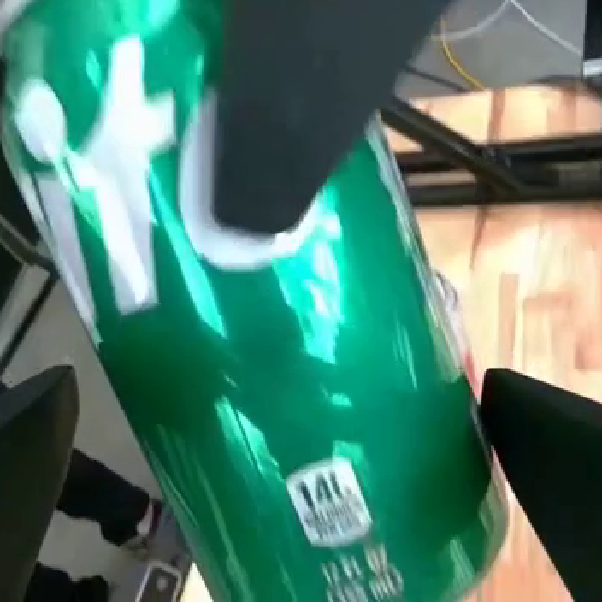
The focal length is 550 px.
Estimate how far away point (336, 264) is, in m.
0.083
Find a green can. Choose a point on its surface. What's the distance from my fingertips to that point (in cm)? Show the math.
Where the fingertips would meet: at (295, 387), depth ≈ 10.9 cm
Green can: at (271, 337), depth ≈ 8.3 cm
Ahead = object depth − fingertip depth = 8.3 − 10.9 = -2.6 cm
Right of the fingertips ≈ -0.6 cm
Down from the fingertips ≈ -1.2 cm
Distance = √(ahead² + right² + down²) = √((-2.6)² + (-0.6)² + (-1.2)²) = 2.9 cm
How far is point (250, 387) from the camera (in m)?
0.085
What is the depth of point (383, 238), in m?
0.087
